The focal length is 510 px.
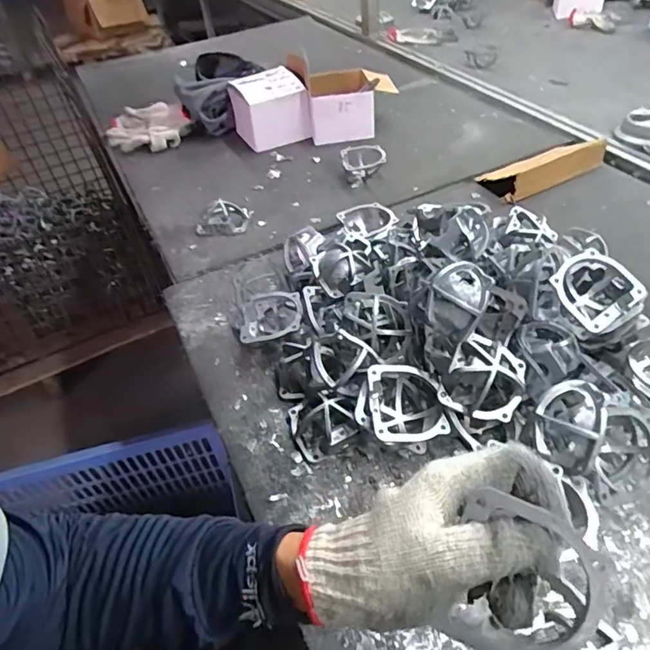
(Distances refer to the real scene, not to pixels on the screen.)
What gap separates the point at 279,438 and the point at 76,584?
25.8 centimetres

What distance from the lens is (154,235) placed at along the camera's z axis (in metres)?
0.860

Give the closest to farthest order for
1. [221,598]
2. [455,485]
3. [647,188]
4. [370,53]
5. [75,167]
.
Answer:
[455,485] → [221,598] → [647,188] → [370,53] → [75,167]

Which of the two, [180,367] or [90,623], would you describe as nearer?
[90,623]

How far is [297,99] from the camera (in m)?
1.016

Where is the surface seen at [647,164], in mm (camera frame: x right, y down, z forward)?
(569, -284, 894)

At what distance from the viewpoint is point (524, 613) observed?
28.0 centimetres

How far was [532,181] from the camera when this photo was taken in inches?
33.58

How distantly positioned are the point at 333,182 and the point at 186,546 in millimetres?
752

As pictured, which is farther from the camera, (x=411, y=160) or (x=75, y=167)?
(x=75, y=167)

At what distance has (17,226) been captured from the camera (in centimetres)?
166.7

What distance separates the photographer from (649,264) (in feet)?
2.394

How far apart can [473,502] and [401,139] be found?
851 millimetres

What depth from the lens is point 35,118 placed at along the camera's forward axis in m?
1.864

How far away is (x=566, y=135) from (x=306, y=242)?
0.627 metres

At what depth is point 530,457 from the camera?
291 millimetres

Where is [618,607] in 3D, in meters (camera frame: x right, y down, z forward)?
(0.241, 0.232, 0.417)

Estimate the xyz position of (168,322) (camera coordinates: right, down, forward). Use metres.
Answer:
(-0.494, -0.009, 1.596)

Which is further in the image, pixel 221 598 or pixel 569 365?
pixel 569 365

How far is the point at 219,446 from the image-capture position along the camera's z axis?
103.9 centimetres

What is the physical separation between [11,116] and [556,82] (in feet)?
6.199

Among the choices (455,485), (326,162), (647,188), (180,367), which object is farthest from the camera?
(180,367)

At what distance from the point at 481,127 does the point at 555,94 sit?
0.251m
